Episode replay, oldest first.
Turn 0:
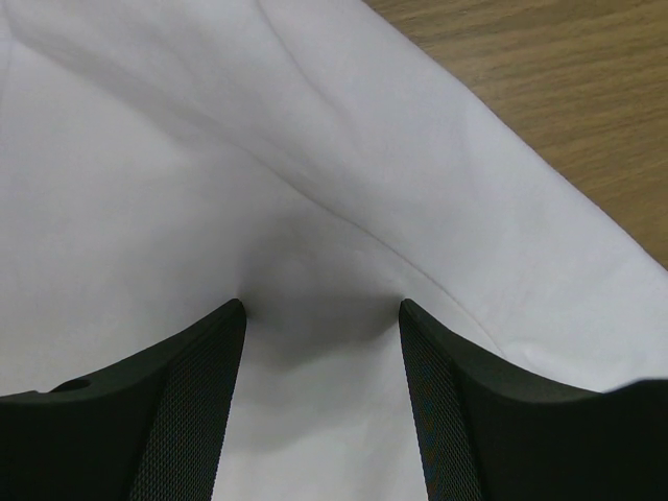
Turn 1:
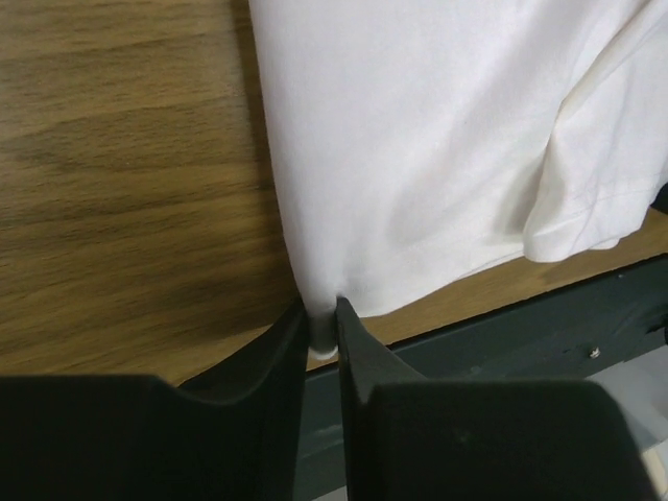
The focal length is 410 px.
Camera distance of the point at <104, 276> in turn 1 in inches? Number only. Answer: 4.4
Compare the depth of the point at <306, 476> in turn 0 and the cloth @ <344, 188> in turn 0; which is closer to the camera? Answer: cloth @ <344, 188> in turn 0
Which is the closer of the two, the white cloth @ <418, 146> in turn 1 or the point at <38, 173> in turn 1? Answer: point at <38, 173> in turn 1
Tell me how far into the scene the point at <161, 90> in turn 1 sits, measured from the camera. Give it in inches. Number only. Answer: 3.6
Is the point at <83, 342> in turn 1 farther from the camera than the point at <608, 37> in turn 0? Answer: no
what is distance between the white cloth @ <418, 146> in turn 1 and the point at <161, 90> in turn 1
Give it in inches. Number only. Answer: 2.8
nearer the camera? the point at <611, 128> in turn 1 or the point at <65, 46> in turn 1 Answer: point at <65, 46> in turn 1
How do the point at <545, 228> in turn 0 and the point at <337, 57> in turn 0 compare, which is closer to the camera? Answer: point at <337, 57> in turn 0
